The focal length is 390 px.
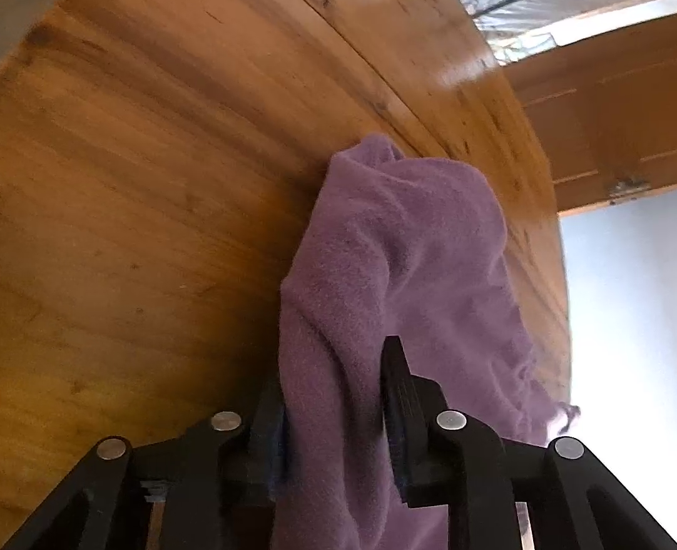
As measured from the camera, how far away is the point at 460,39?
30.5 cm

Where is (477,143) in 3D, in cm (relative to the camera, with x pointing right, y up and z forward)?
(10.2, 9.5, 25.7)

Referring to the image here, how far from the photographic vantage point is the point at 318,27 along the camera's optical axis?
0.131 meters

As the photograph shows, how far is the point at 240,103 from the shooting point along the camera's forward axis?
3.83 inches

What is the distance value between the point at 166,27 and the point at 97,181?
0.048m

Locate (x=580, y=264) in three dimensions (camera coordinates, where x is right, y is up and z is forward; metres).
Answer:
(1.053, 0.027, 1.439)

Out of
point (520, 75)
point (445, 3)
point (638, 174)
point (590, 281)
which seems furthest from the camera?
point (520, 75)

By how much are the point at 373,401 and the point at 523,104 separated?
194.4cm

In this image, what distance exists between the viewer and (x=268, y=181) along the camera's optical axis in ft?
0.338

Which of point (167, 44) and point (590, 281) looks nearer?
point (167, 44)

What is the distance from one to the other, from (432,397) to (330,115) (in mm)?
98

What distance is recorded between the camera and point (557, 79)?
1488 millimetres

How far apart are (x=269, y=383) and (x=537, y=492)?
0.222 ft

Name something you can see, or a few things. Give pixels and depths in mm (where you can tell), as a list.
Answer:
- round wooden table (96, 191): 65 mm
- wooden door (659, 98): 1073 mm
- purple fleece garment (397, 243)

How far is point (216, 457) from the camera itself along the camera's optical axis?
65 millimetres

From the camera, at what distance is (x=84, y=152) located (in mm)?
63

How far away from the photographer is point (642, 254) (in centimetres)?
123.5

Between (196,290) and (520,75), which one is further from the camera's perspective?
(520,75)
